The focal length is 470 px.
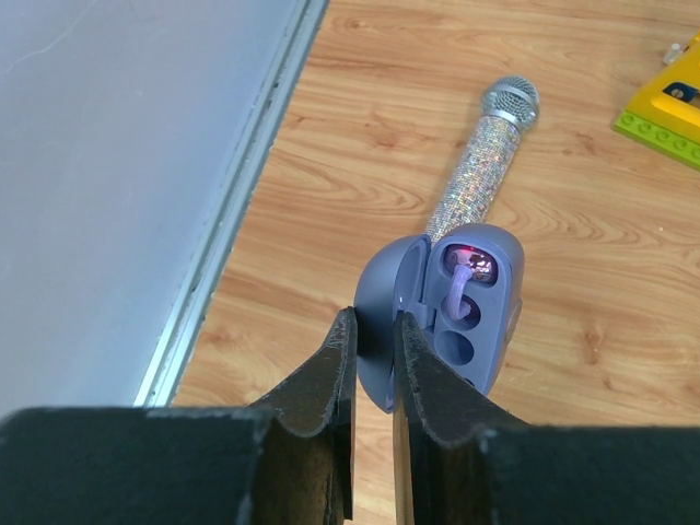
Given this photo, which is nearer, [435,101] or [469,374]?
[469,374]

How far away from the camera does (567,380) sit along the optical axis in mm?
359

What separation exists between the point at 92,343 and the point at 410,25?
1.392 feet

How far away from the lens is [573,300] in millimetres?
376

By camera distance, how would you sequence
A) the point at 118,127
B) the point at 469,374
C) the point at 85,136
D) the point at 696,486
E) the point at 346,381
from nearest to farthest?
the point at 696,486 → the point at 346,381 → the point at 469,374 → the point at 85,136 → the point at 118,127

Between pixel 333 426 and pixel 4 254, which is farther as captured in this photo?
pixel 4 254

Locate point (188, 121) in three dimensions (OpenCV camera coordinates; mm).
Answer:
(-146, -128, 442)

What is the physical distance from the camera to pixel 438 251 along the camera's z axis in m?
0.142

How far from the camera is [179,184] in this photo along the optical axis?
450 millimetres

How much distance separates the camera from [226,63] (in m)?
0.474

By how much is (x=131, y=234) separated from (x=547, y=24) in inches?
17.28

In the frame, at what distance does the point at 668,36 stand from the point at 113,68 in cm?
48.8

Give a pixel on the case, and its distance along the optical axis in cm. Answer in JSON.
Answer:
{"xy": [479, 317], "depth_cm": 14.4}

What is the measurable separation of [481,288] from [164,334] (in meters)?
0.377

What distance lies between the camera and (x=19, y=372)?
0.344 m

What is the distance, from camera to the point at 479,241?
0.136 m

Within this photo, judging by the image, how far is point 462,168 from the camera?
391 millimetres

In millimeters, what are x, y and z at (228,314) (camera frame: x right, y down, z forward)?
(-108, 46, 430)
